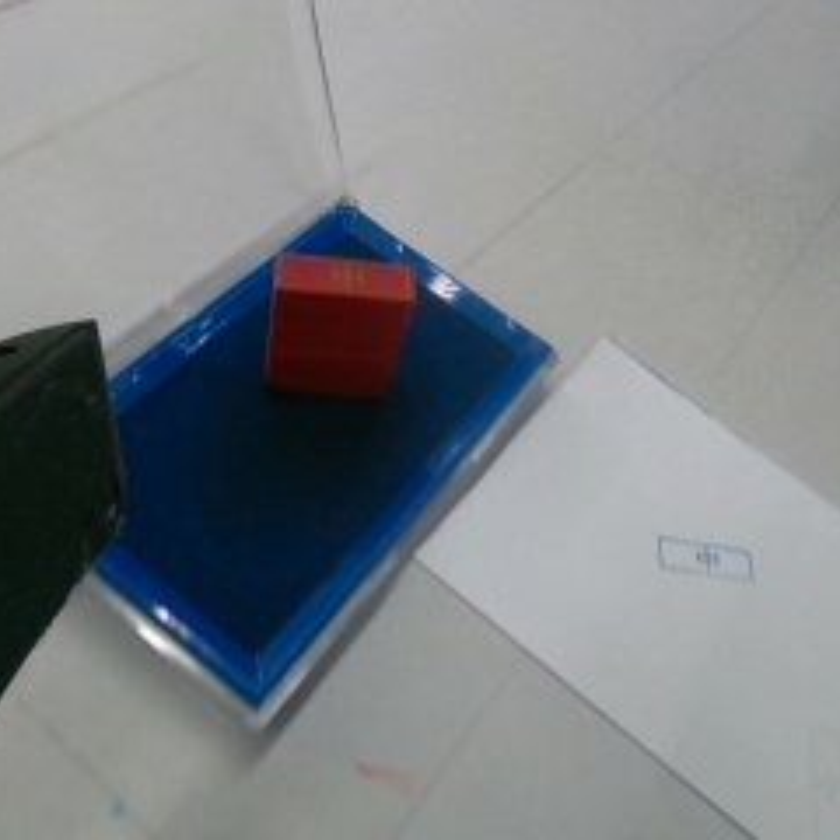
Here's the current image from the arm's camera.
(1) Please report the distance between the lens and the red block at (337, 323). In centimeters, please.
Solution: ~18.0 cm
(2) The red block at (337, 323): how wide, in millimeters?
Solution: ~32 mm
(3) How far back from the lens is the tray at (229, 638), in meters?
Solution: ~0.167 m
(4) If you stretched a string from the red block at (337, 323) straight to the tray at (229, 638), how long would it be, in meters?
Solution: ~0.075 m
